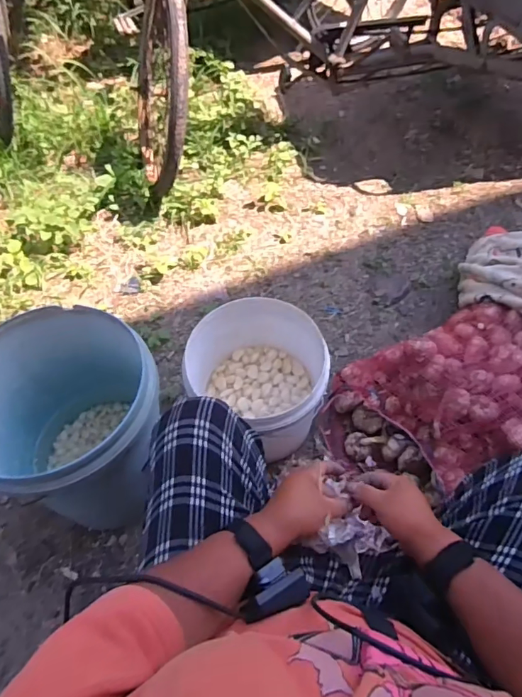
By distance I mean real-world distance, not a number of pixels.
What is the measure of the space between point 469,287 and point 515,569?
26.91 inches

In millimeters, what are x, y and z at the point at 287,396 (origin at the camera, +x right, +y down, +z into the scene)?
(56, 100, 964)

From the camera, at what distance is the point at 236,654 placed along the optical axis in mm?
331

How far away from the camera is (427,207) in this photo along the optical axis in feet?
4.47

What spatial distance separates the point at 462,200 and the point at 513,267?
520mm

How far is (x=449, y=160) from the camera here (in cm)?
147.9

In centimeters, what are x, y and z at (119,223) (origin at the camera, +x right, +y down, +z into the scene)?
(-43.4, -38.4, 141.3)

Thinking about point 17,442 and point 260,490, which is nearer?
point 260,490

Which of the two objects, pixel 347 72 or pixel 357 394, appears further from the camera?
pixel 347 72

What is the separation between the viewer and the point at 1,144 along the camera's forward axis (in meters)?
1.47

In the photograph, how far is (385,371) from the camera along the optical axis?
3.190ft

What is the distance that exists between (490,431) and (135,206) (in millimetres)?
1164

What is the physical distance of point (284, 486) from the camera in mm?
542

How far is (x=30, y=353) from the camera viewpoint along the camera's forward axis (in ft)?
2.67

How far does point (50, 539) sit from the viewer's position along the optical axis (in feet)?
2.98

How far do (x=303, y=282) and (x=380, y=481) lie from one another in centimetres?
79.6

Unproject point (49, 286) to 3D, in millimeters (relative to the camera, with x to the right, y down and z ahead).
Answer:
(-595, -174, 1294)

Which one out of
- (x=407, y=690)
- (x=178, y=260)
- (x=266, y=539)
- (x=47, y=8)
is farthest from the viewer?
(x=47, y=8)

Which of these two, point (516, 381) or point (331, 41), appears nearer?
point (516, 381)

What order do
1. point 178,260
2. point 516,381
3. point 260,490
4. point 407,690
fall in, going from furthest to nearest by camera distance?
point 178,260 > point 516,381 > point 260,490 > point 407,690

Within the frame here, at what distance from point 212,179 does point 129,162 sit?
0.29 m

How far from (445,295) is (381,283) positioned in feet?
0.53

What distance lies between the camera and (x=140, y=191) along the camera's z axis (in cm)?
139.9
